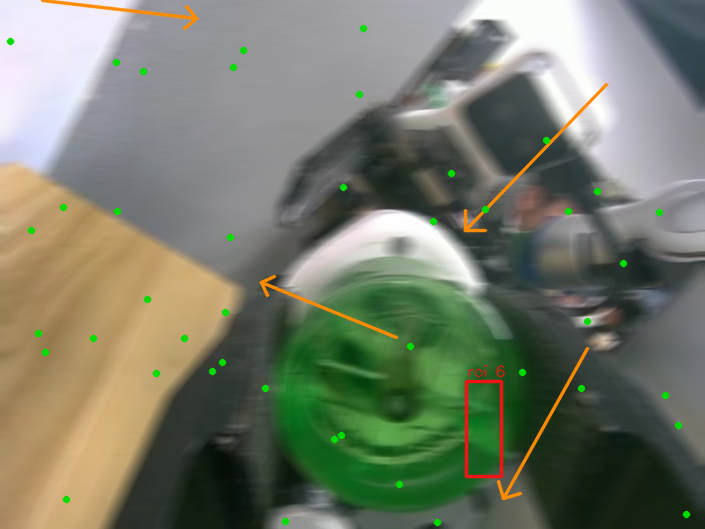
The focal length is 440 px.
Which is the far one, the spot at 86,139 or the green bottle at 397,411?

The spot at 86,139 is deeper.

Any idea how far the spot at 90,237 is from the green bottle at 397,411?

That's roughly 495 millimeters.

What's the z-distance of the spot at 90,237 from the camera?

The spot at 90,237 sits about 472 millimeters away.

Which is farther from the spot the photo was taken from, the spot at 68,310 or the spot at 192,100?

The more distant is the spot at 192,100.

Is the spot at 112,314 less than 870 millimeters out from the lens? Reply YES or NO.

YES

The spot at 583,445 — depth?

The camera is 60 millimeters from the spot at 583,445.

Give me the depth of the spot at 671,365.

I'd say 247 millimeters.

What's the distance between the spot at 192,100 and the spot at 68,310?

~396 millimeters

